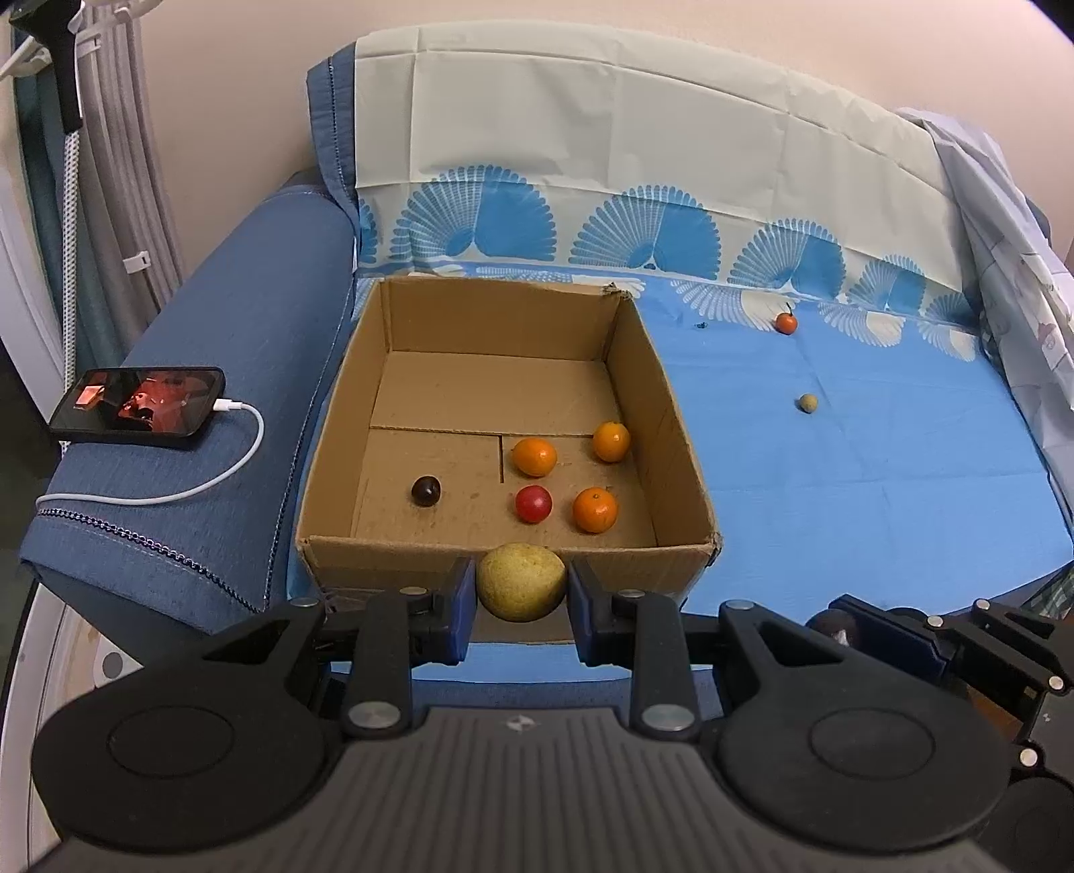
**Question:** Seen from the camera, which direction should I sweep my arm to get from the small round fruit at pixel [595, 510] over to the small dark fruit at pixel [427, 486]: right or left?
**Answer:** Left.

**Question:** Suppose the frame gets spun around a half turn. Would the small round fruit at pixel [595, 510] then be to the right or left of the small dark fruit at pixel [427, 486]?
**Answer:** Left.

